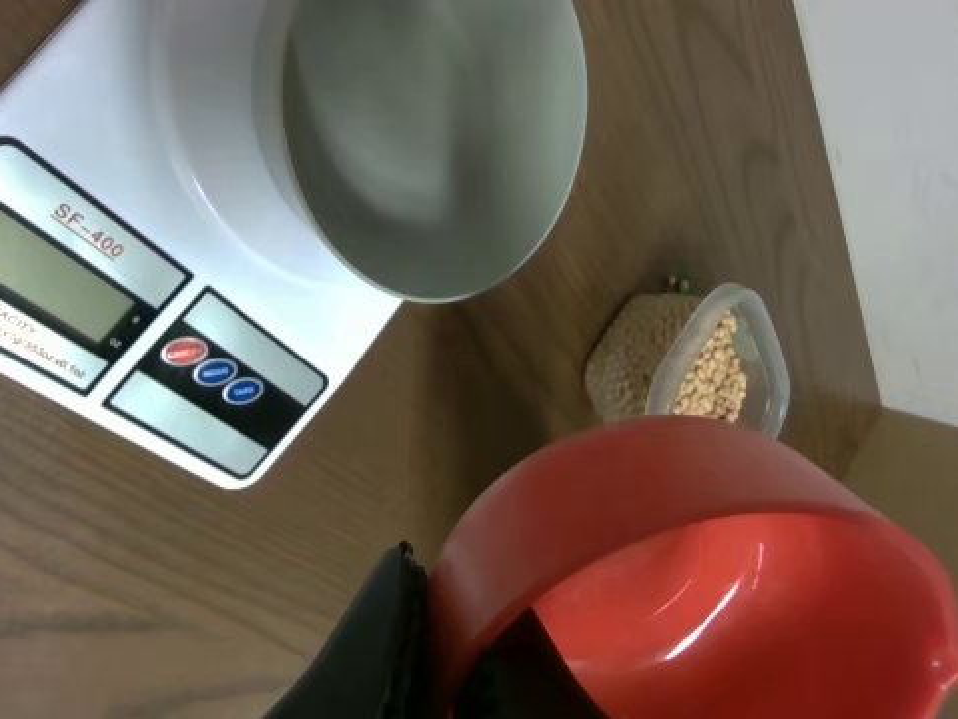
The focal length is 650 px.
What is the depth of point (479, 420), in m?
0.368
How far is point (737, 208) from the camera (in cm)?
47.9
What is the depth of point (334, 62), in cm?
21.6
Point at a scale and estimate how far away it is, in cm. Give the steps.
Position in the image: (98, 248)
Endpoints: (4, 85), (344, 379)
Size in pixels = sqrt((344 - 4)^2 + (379 - 85)^2) = 449 px
True size: about 15.0 cm
Depth = focal length * true size / size in pixels = 650 * 15.0 / 449 = 21.7 cm
